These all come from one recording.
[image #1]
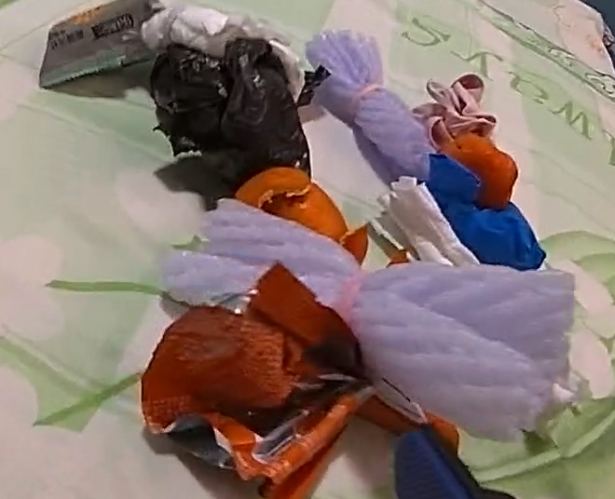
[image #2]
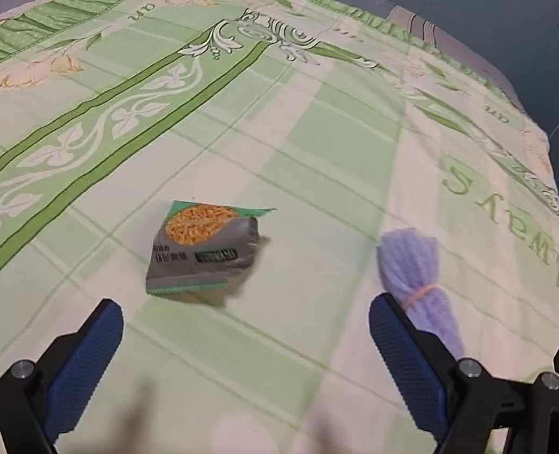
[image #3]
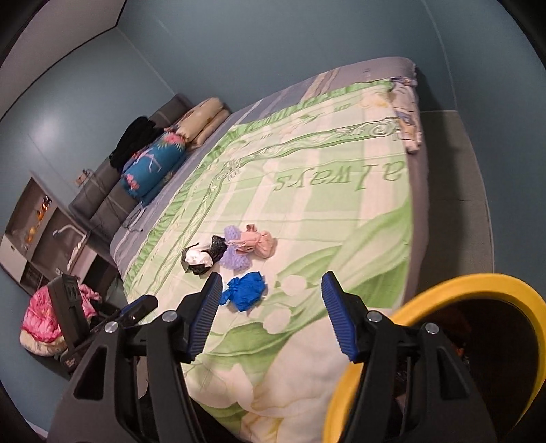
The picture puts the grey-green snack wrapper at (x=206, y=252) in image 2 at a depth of 7.3 in.
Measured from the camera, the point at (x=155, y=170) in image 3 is 56.9 in away.
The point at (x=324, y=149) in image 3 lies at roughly 21.4 in from the camera.
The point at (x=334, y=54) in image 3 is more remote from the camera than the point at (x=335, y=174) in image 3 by 25.4 in.
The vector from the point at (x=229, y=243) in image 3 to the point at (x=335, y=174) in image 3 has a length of 11.4 in.
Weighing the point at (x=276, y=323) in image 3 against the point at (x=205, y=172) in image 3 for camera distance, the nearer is the point at (x=276, y=323) in image 3.
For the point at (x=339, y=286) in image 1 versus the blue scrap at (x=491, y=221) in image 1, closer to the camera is the point at (x=339, y=286) in image 1.
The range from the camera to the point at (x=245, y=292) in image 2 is 8.7 in.
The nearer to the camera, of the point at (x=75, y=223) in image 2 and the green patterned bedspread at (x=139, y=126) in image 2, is the point at (x=75, y=223) in image 2.
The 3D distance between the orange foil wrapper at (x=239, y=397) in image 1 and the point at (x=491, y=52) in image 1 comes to 20.4 in.
